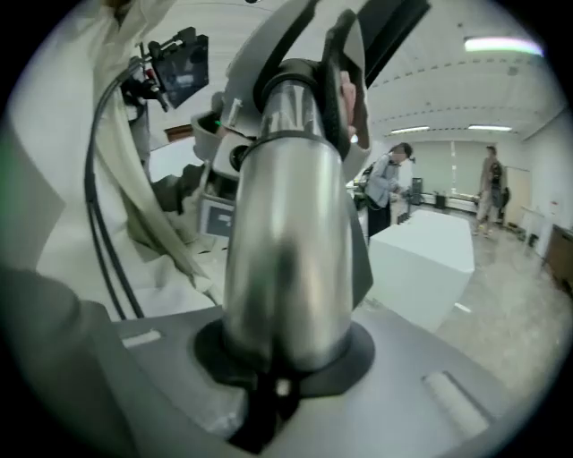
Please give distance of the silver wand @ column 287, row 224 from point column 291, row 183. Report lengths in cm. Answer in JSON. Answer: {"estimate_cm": 1.9}
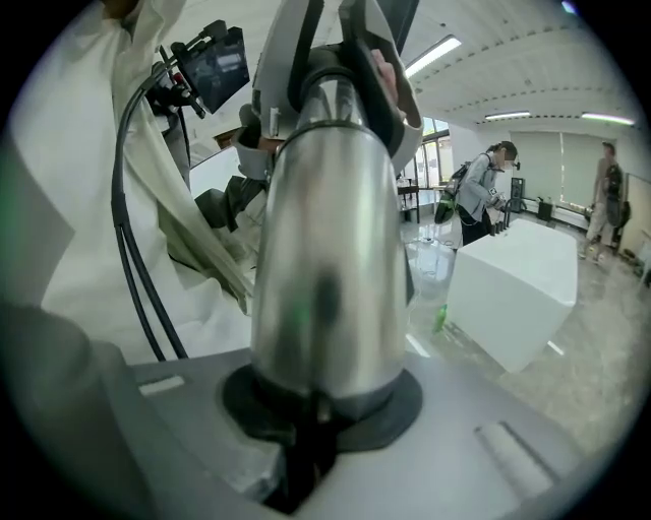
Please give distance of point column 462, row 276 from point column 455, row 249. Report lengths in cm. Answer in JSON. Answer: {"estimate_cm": 147.1}
